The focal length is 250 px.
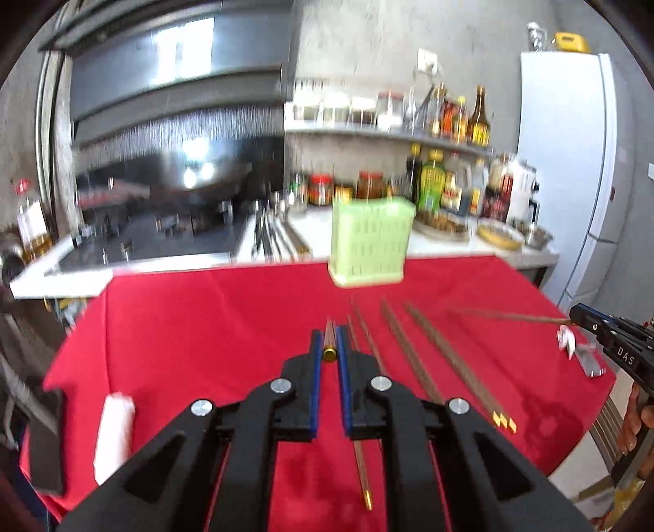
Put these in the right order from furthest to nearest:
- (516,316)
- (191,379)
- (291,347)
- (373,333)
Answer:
1. (516,316)
2. (373,333)
3. (291,347)
4. (191,379)

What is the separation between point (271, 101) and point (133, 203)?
2.135 ft

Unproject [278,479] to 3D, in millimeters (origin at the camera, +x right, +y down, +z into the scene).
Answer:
(-44, 186, 172)

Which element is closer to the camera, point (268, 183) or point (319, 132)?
point (319, 132)

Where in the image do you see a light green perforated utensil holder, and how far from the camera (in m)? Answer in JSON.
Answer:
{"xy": [372, 244], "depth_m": 0.422}

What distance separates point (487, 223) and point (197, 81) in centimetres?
109.1

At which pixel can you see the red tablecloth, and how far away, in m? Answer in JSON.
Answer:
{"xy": [213, 327], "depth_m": 0.336}

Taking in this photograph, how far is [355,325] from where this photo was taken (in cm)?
36.2

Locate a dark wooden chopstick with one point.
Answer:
(329, 330)

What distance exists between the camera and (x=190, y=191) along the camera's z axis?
48.4 centimetres

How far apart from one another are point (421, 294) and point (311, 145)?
0.64 m

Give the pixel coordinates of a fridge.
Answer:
(572, 164)

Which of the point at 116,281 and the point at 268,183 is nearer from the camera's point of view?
the point at 116,281

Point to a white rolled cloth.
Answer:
[115, 434]

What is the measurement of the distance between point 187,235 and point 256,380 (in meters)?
0.50

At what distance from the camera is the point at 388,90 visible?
0.71m

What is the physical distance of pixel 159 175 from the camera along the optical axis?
725 mm

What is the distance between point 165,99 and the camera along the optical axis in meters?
0.56

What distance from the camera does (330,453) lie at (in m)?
0.20

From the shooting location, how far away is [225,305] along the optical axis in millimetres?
382

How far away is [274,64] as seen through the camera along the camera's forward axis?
0.57 metres

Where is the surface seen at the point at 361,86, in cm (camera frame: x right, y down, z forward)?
(12.4, -66.3, 69.2)
